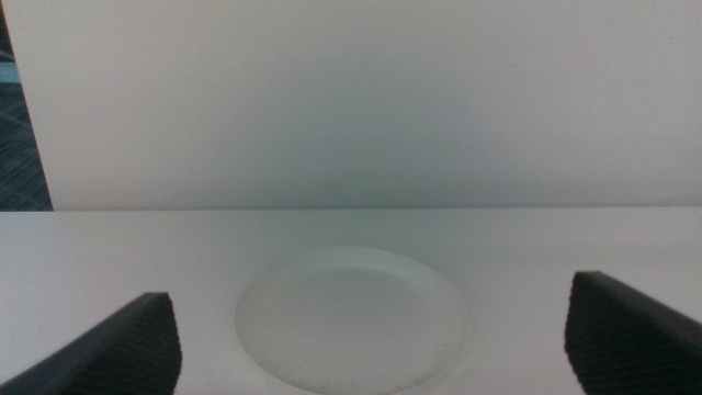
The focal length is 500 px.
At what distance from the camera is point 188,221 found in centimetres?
55.2

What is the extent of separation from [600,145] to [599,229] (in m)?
0.142

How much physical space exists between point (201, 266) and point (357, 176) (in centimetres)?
24.4

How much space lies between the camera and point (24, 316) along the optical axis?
1.305ft

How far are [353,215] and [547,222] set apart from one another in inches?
8.94

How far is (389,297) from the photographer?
1.431 ft

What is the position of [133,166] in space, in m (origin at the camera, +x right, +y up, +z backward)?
(-0.273, 0.041, -0.609)

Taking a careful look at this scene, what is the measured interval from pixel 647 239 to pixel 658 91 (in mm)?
203

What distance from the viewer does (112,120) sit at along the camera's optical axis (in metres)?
0.582

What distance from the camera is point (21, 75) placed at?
550 millimetres

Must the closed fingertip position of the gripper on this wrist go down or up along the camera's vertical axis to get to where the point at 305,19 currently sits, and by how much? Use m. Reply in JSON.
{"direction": "up", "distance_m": 0.229}

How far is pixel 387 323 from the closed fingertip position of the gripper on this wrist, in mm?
296

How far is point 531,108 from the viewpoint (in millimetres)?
622

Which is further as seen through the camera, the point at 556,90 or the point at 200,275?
the point at 556,90

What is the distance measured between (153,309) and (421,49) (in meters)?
0.524

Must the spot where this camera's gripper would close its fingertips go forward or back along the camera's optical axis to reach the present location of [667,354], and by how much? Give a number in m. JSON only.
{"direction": "back", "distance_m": 0.035}

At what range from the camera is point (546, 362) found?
0.375 m

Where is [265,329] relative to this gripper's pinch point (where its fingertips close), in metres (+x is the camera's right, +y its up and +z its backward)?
(-0.075, -0.074, -0.273)

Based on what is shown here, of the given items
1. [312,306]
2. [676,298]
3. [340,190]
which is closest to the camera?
[312,306]

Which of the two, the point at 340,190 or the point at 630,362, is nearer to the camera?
the point at 630,362

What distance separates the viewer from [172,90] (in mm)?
572

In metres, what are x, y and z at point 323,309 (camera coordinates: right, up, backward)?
(-0.028, -0.093, -0.418)

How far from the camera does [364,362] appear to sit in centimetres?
36.6

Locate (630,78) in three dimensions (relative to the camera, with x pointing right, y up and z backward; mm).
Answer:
(337, 150, -615)

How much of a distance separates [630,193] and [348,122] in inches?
16.01

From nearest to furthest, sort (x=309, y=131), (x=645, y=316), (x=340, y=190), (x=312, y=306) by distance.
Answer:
(x=645, y=316), (x=312, y=306), (x=309, y=131), (x=340, y=190)

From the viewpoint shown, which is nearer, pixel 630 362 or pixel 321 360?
pixel 630 362
